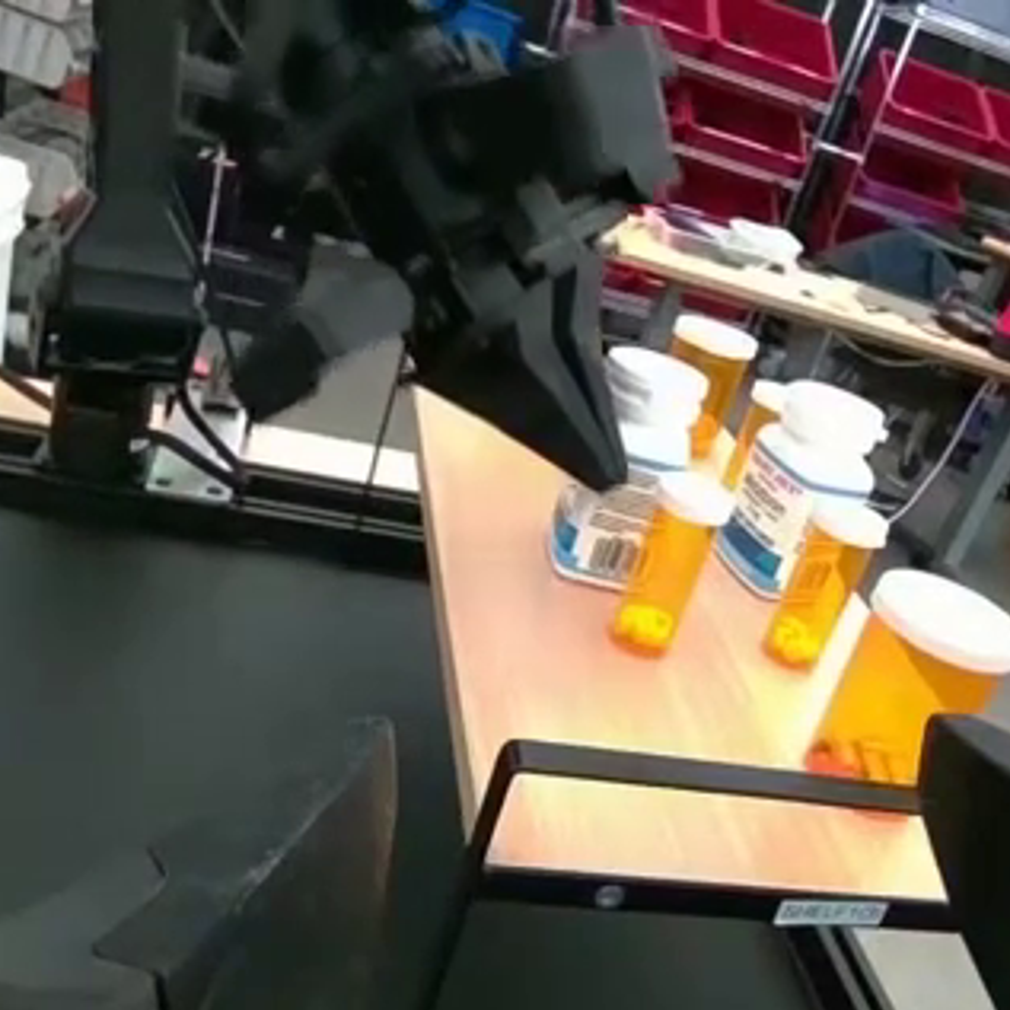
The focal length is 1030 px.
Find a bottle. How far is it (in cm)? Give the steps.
Location: (810, 457)
Opposite edges: (751, 588), (848, 394)
Apparent size = sqrt((848 - 751)^2 + (588 - 394)^2) = 217 px
Physical size: about 8.7 cm
Distance = focal length * physical size / apparent size = 1030 * 8.7 / 217 = 41.3 cm
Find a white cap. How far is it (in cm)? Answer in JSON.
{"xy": [938, 610], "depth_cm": 30.6}
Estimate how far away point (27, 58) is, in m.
2.249
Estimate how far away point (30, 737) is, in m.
0.444
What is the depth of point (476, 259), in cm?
31.6
